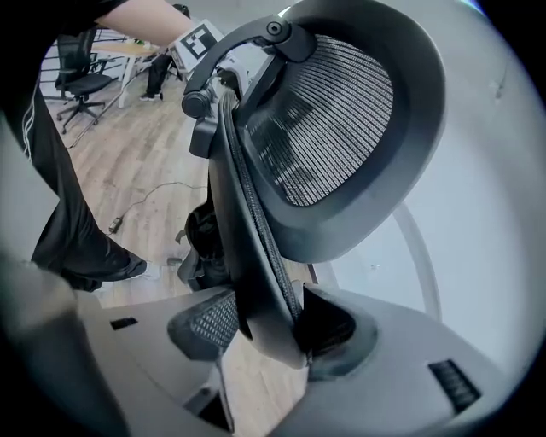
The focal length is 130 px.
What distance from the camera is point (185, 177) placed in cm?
108.2

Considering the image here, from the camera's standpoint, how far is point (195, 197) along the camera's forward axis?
108.0 cm

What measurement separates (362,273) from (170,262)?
1818 mm

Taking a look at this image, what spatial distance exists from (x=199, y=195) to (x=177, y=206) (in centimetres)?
24.2

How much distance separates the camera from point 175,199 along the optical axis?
0.928 meters

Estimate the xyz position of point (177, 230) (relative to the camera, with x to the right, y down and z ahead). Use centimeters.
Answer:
(-72.5, 8.1, 84.3)

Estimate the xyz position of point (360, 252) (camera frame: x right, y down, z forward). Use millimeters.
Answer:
(1022, 385, 1313)

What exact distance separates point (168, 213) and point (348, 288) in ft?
6.538

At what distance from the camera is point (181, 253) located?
0.797 metres

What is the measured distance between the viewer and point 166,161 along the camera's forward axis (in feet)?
3.230

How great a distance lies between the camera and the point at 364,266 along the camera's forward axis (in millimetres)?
1234

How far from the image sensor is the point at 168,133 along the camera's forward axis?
3.622 ft

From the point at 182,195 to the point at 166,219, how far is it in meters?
0.270

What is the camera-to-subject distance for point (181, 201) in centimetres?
96.1

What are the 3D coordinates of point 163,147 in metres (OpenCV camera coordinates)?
(-1.151, -0.758, 1.006)

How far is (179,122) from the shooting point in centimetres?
129.4
